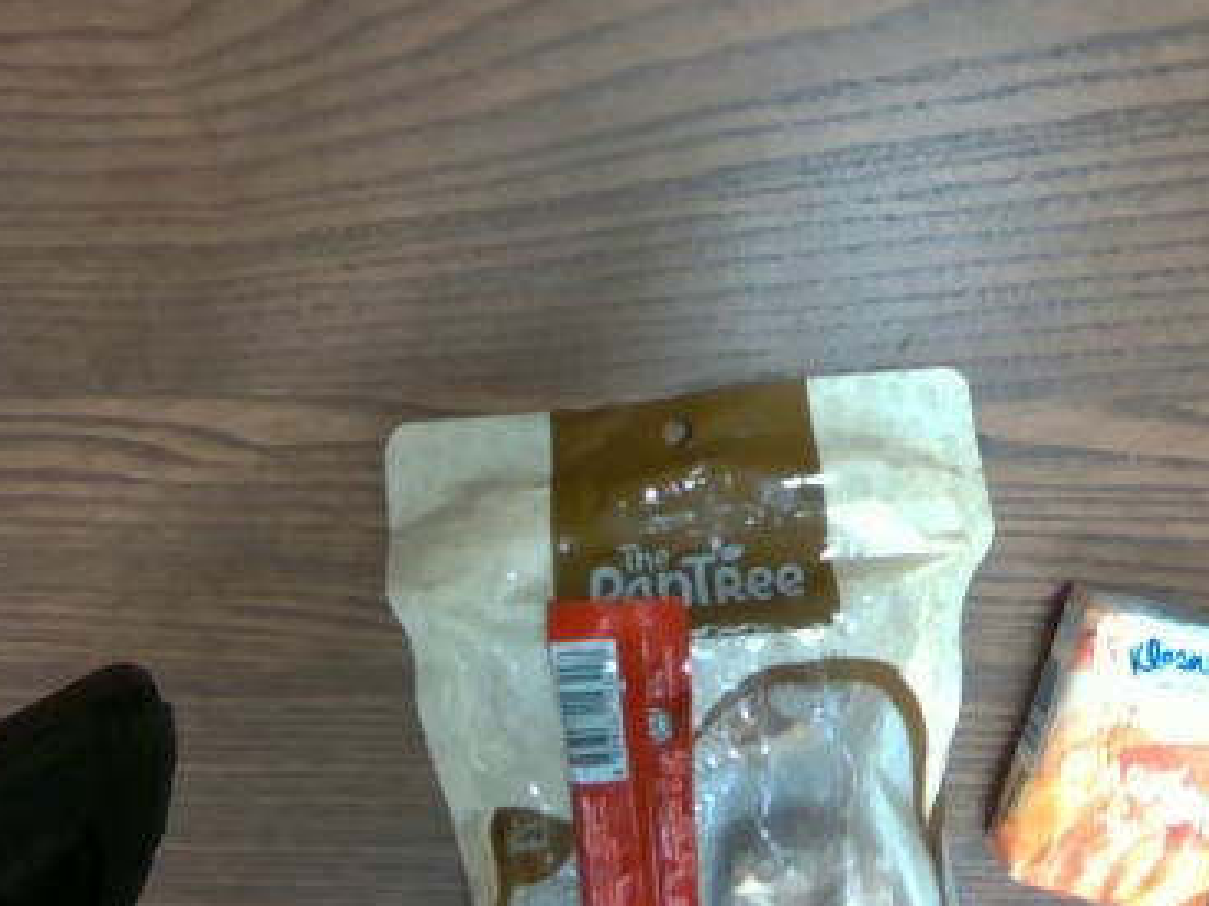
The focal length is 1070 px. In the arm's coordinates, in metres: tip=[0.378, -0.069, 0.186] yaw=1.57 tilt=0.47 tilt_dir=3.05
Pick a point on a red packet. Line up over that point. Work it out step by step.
Red packet: pixel (620, 640)
Where the gripper would land: (685, 492)
Gap right in the picture ≈ -0.016 m
Gap up in the picture ≈ -0.033 m
Picture right, in the arm's axes = (cos(yaw), sin(yaw)) = (cos(1.57), sin(1.57)) = (0.001, 1.000)
Picture up, in the arm's axes = (-sin(yaw), cos(yaw)) = (-1.000, 0.001)
Move = gap right * picture right + gap up * picture up = -0.016 * (0.001, 1.000) + (-0.033) * (-1.000, 0.001) = (0.033, -0.016) m
Goal = tip + move = (0.378, -0.069) + (0.033, -0.016) = (0.411, -0.085) m
Length of the move = sqrt(0.033^2 + (-0.016)^2) = 0.037 m
Lined up before moving (within 0.02 m)? 0.037 >= 0.02, so no
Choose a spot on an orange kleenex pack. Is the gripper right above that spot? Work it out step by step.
Orange kleenex pack: pixel (1118, 808)
Where the gripper would land: (685, 492)
Gap right in the picture ≈ 0.108 m
Gap up in the picture ≈ -0.076 m
Picture right, in the arm's axes = (cos(yaw), sin(yaw)) = (cos(1.57), sin(1.57)) = (0.001, 1.000)
Picture up, in the arm's axes = (-sin(yaw), cos(yaw)) = (-1.000, 0.001)
Move = gap right * picture right + gap up * picture up = 0.108 * (0.001, 1.000) + (-0.076) * (-1.000, 0.001) = (0.076, 0.108) m
Goal = tip + move = (0.378, -0.069) + (0.076, 0.108) = (0.454, 0.039) m
Length of the move = sqrt(0.076^2 + 0.108^2) = 0.132 m
Lined up (within 0.02 m)? 0.132 >= 0.02, so no
